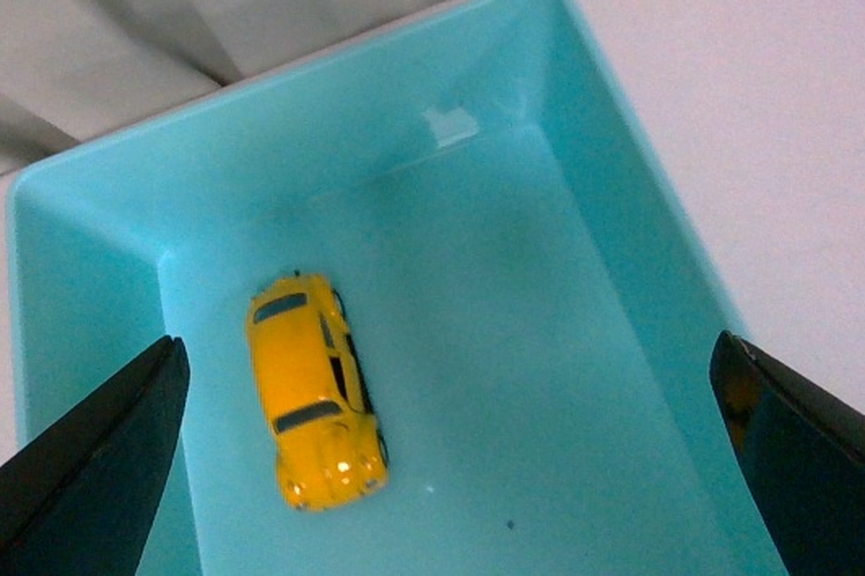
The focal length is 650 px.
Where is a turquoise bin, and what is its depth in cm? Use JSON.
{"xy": [454, 163], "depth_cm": 34.1}
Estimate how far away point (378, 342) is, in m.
0.316
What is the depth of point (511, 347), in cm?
30.3
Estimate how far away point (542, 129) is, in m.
0.336
